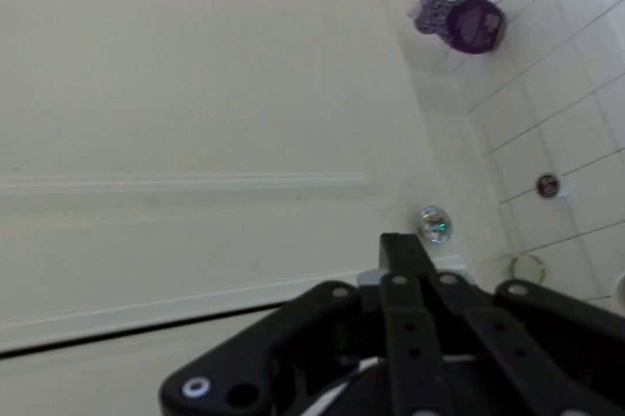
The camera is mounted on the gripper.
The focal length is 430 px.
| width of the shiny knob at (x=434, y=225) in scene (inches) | 1 |
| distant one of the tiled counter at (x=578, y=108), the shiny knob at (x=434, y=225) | tiled counter |
